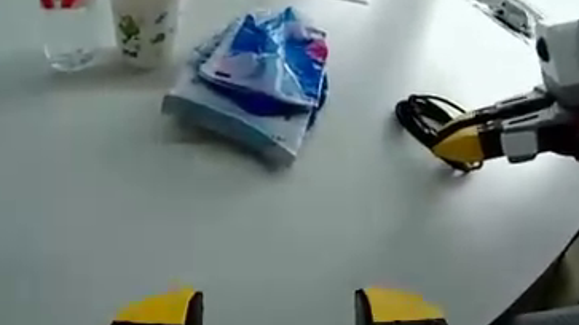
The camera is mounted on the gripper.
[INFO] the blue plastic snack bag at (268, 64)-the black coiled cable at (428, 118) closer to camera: The blue plastic snack bag.
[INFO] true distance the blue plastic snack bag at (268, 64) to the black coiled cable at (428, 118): 0.194m.
